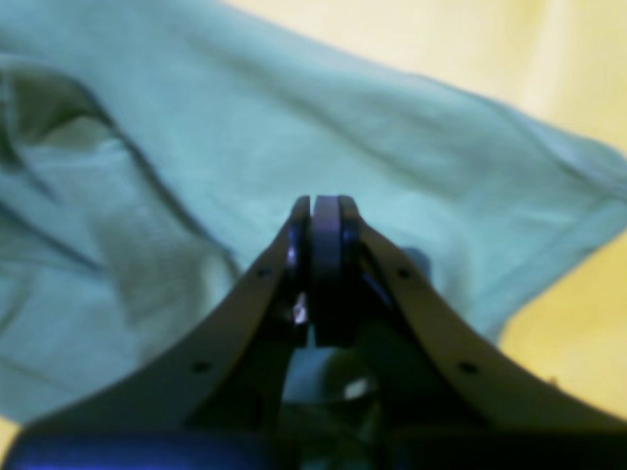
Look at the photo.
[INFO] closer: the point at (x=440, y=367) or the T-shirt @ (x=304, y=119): the point at (x=440, y=367)
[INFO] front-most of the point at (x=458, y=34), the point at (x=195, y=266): the point at (x=195, y=266)
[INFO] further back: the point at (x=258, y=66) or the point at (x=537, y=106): the point at (x=537, y=106)
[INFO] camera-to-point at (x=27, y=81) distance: 13.4 cm
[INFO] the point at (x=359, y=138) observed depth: 14.2 cm
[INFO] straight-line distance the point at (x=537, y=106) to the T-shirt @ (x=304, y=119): 11.4 cm
